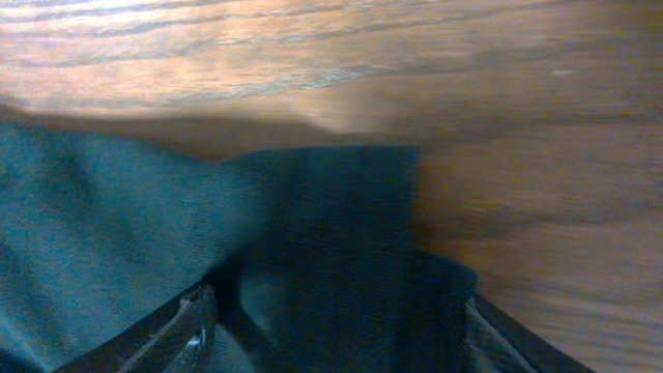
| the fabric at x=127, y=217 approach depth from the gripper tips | 0.033 metres. |
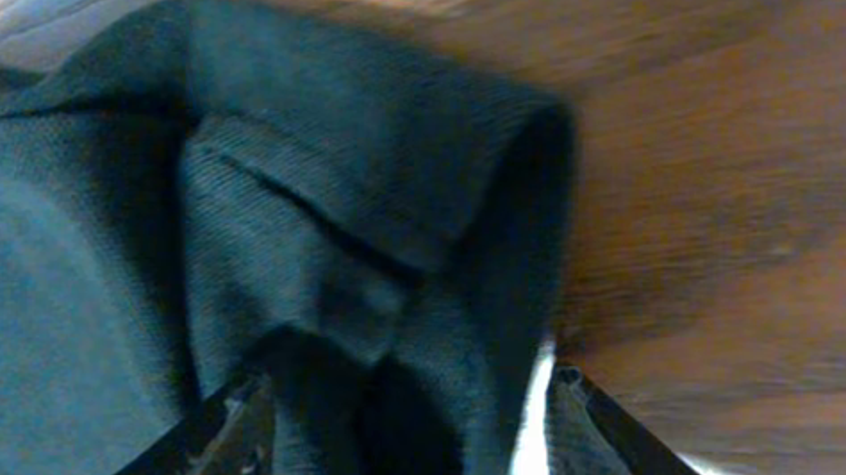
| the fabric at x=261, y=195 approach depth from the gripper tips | 0.021 metres. |
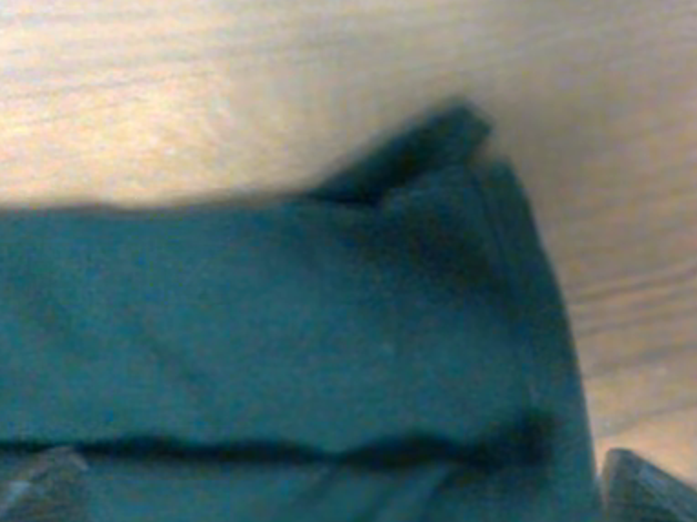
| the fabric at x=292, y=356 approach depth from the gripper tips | 0.107 metres. |
